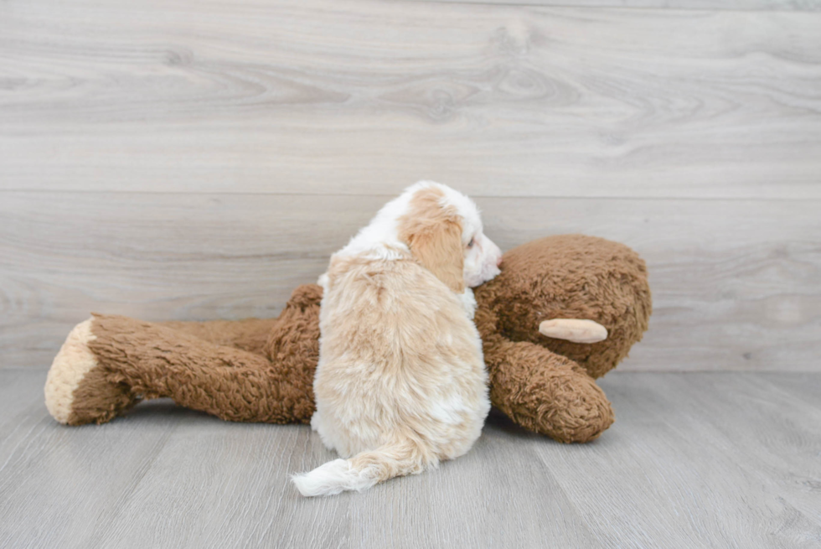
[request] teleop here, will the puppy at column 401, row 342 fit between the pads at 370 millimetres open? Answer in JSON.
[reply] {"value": true}
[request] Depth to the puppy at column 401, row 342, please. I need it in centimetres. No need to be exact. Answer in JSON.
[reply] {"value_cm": 71}
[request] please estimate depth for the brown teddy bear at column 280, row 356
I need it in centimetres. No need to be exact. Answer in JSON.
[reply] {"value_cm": 80}
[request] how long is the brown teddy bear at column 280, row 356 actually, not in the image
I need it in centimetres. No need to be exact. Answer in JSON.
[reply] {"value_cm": 61}
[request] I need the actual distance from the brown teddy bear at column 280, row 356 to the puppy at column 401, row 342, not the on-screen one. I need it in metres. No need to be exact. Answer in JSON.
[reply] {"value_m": 0.16}
